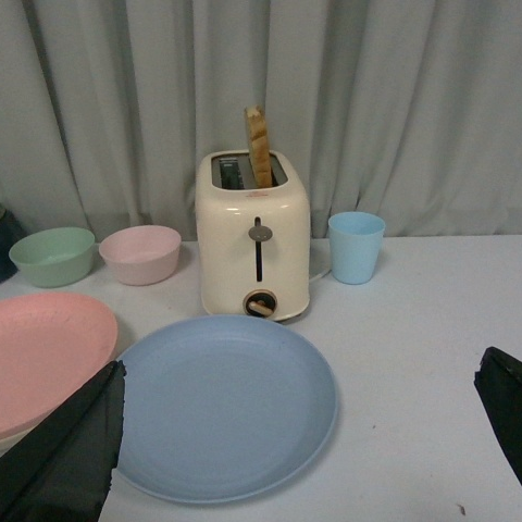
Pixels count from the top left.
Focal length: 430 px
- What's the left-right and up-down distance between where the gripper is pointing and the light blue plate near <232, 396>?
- Left by 2.5 cm / down by 25.6 cm
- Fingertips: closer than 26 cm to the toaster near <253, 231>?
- No
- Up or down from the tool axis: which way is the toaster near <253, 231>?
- Down
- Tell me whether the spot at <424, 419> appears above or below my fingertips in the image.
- Below
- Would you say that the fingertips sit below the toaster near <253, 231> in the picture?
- Yes
